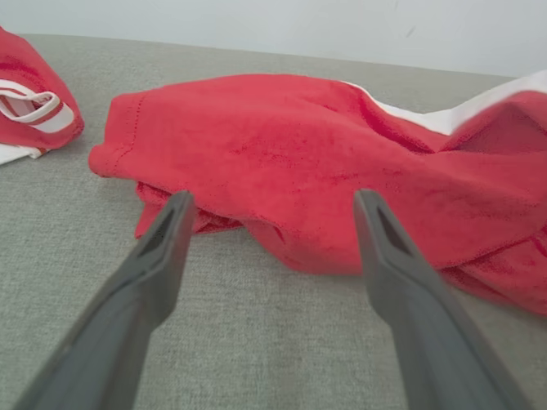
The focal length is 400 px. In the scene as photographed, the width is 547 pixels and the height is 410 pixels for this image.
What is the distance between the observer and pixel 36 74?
239 mm

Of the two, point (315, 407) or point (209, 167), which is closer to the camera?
point (315, 407)

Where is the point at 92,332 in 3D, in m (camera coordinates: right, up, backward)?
(-0.031, -0.022, -0.067)

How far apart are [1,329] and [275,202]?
13.5 cm

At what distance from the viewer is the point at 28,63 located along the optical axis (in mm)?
239

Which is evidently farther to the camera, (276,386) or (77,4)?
(77,4)

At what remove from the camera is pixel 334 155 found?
0.187 metres

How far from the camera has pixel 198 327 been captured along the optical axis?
182 mm

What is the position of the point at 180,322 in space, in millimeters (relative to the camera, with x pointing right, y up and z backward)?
(-43, -54, -182)

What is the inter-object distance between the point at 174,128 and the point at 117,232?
0.210 ft

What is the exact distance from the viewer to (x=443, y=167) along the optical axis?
192mm

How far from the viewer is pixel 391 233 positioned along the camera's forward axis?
9.3 cm

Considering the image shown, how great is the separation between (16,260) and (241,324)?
4.65 inches

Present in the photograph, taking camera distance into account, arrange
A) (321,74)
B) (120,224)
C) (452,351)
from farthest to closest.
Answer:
(321,74)
(120,224)
(452,351)

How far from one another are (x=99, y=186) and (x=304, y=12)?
48.8cm

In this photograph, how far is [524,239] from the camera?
0.204 metres

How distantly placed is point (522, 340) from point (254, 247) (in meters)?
0.141

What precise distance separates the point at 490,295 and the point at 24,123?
279mm

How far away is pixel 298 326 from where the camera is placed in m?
0.187

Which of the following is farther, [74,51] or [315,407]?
[74,51]

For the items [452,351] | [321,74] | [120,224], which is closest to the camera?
[452,351]

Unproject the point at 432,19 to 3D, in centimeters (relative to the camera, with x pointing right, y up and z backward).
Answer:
(24.9, 29.1, -60.8)

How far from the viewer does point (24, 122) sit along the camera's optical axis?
22.4 centimetres
